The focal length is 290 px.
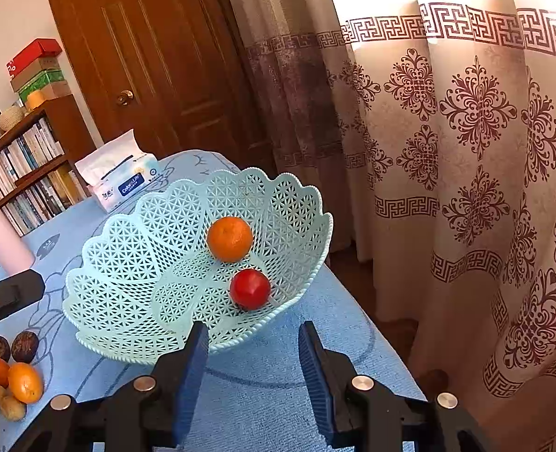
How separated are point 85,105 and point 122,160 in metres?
0.984

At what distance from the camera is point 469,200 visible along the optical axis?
356 mm

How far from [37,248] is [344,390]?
0.583 metres

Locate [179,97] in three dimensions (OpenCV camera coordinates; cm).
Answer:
(-42.6, -59.2, 115.0)

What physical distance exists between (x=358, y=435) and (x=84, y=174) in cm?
52.3

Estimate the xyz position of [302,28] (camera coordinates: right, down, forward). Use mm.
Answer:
(87, -598, 715)

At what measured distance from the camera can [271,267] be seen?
0.771 feet

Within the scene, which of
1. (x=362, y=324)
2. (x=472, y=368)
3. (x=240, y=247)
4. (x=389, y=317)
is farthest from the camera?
(x=389, y=317)

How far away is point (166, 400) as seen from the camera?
65 mm

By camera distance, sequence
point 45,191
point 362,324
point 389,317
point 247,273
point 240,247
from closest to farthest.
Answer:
point 362,324 < point 247,273 < point 240,247 < point 389,317 < point 45,191

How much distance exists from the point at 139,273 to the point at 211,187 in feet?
0.373

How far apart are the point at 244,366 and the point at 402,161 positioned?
1.779 ft

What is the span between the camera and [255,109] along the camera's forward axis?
4.069 ft

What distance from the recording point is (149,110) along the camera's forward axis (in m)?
1.147

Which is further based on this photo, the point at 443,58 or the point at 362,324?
the point at 443,58

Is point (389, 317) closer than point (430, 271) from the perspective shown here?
No

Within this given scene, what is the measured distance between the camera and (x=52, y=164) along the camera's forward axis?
95.5cm

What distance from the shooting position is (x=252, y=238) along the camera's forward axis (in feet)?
0.799

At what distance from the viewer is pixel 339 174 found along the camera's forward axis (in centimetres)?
97.5

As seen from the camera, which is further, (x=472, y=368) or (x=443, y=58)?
(x=472, y=368)

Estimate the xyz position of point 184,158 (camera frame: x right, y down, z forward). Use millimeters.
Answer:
(-177, -133, 521)

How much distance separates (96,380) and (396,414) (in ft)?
0.712

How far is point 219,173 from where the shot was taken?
288 millimetres
